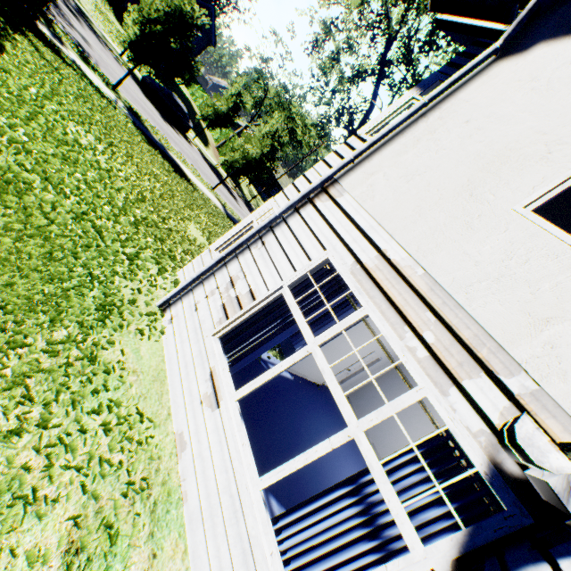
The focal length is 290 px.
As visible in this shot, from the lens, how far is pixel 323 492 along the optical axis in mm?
2785

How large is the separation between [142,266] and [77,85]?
1023cm

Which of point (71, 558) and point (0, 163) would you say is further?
point (0, 163)

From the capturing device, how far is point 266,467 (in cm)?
467

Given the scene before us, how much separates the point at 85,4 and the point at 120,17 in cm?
1075

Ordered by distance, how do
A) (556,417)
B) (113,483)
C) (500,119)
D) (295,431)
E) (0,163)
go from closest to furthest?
1. (556,417)
2. (113,483)
3. (500,119)
4. (0,163)
5. (295,431)

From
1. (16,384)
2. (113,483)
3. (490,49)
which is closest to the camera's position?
(16,384)

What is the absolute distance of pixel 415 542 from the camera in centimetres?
209

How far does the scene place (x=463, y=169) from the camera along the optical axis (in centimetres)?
324

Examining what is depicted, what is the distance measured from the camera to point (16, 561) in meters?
1.83

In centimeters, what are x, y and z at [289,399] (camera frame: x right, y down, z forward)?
(10, 283, 711)

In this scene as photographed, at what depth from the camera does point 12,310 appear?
104 inches

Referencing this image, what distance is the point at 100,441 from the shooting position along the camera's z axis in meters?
2.70

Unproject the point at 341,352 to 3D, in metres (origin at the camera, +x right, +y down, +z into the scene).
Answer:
(1.71, 2.07, 8.77)

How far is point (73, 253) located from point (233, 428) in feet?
10.0

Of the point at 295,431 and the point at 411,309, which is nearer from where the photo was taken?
the point at 411,309

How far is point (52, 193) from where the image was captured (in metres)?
4.52

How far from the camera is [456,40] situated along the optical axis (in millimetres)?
5098

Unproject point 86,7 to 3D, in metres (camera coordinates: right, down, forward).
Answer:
(-15.97, -22.36, 22.97)

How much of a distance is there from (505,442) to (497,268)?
1562 millimetres

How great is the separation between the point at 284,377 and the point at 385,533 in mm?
5316

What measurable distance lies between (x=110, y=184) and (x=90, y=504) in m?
6.12

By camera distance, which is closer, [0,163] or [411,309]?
[411,309]
